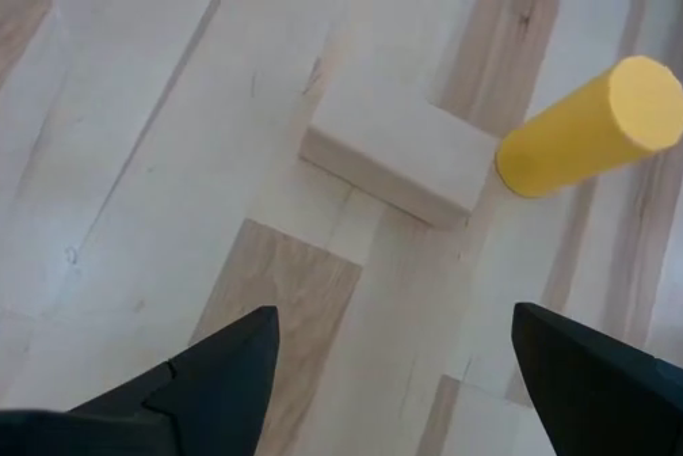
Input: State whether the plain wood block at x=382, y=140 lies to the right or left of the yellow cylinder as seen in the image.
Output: left
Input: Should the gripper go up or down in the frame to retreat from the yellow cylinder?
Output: down
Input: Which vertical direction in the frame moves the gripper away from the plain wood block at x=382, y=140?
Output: down
